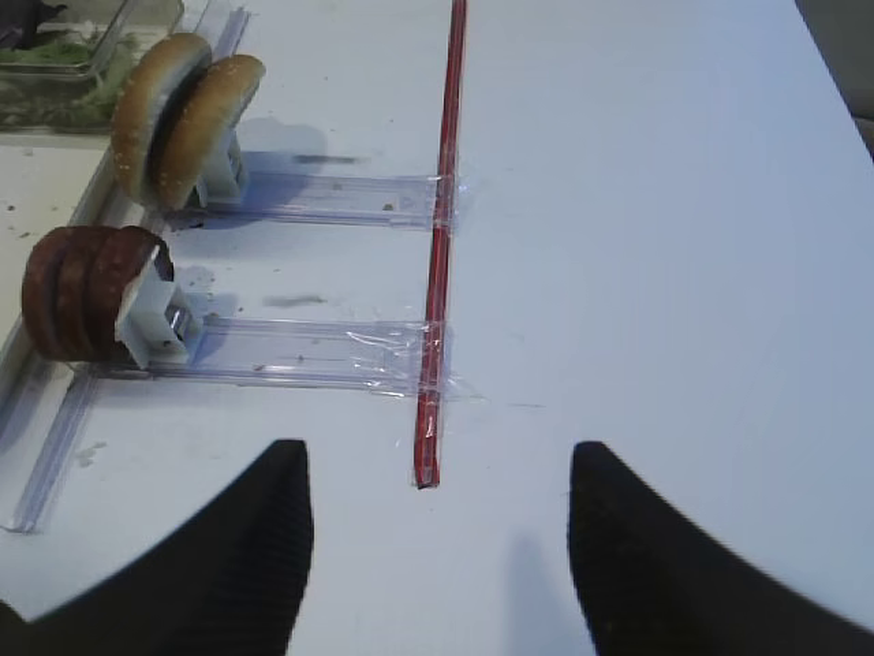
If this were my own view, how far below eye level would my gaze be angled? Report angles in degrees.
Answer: 55°
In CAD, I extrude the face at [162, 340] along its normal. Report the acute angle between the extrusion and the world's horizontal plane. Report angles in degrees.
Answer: 1°
